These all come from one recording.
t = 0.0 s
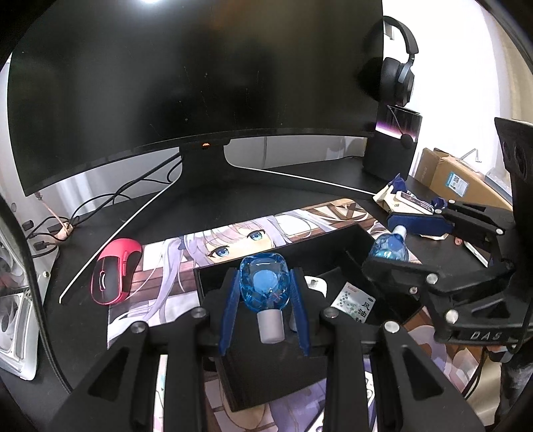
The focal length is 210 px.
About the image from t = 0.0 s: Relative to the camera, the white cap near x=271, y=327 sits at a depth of 10 cm.
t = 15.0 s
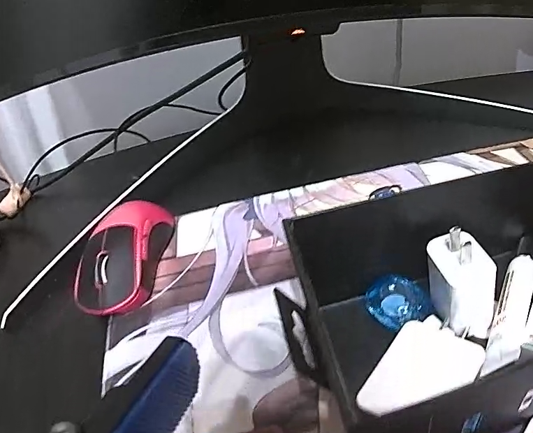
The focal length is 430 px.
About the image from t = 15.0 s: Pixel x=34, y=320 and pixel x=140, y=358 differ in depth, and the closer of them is pixel x=140, y=358.
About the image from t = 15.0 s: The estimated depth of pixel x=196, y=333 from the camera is 26 cm.
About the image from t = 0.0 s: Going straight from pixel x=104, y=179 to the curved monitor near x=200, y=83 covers 36 cm.
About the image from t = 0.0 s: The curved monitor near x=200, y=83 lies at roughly 19 cm from the camera.
